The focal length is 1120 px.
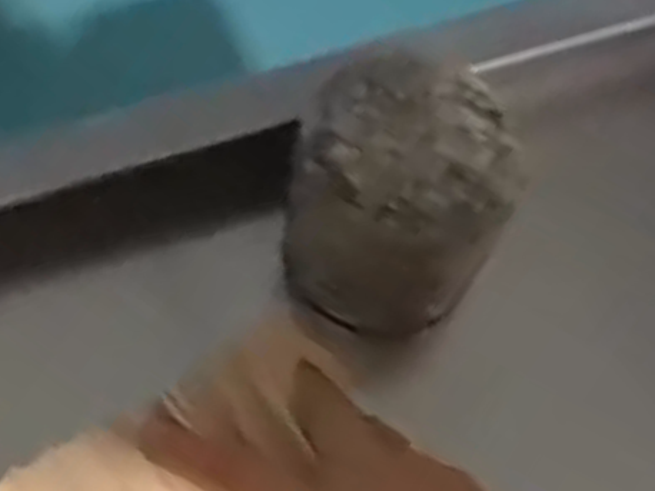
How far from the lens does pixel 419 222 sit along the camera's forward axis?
0.454 metres

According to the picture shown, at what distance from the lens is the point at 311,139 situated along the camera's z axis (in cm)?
47.1

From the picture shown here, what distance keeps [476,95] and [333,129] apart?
0.065 m

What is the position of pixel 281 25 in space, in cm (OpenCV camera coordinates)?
(-8.8, -41.3, 209.9)

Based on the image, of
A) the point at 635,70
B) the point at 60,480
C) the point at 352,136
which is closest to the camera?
the point at 60,480

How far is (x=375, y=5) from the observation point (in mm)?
2077

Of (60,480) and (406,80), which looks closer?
(60,480)

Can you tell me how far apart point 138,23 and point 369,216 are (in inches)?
62.97

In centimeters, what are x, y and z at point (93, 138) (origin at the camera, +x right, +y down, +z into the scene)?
(-11.1, -5.1, 52.5)

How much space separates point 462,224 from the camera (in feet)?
1.514

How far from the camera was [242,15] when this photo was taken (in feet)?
6.680

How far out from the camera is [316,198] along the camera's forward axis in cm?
46.8

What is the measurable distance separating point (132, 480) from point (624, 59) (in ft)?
1.194

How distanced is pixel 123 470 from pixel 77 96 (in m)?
1.672

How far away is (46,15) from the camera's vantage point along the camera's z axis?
2.052 m

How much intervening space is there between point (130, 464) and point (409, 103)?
0.188 metres

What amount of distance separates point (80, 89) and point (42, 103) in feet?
0.246

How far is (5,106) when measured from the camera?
1.996 metres

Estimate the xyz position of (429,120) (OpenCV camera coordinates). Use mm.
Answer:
(43, -52, 471)

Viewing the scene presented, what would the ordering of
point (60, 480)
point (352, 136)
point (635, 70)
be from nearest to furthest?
1. point (60, 480)
2. point (352, 136)
3. point (635, 70)

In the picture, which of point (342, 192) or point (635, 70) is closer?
point (342, 192)

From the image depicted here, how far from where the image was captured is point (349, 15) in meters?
2.089
